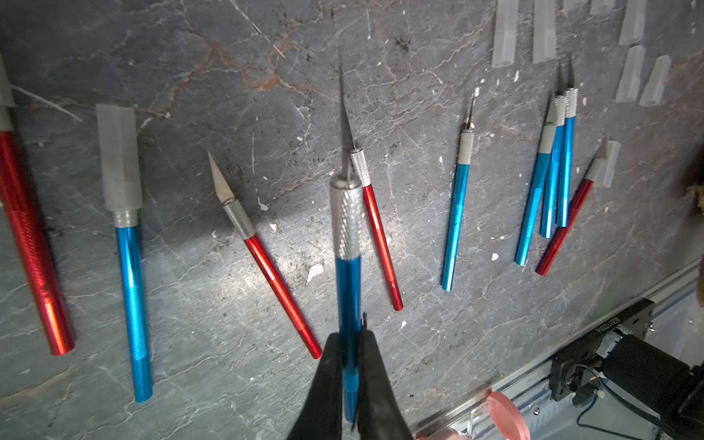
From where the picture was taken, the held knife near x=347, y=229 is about 6.9 cm away.
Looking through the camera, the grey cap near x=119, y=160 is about 9.9 cm away.
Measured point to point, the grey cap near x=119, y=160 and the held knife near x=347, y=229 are 9.9 cm apart.
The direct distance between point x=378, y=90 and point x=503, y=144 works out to 10.8 cm.
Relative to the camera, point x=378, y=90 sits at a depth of 14.0 cm.
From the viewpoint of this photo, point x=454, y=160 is 17.2 cm away.
